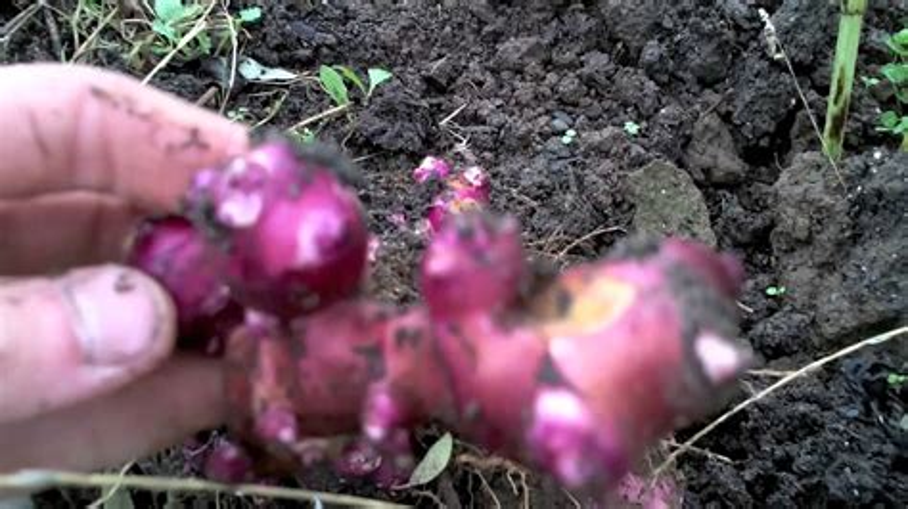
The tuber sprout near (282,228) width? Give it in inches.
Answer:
1.1 in
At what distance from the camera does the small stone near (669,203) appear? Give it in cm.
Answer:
53.4 cm
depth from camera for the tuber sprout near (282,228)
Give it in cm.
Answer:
35.8 cm
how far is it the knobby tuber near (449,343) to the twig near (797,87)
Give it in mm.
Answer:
239 mm
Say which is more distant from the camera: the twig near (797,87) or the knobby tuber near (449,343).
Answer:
the twig
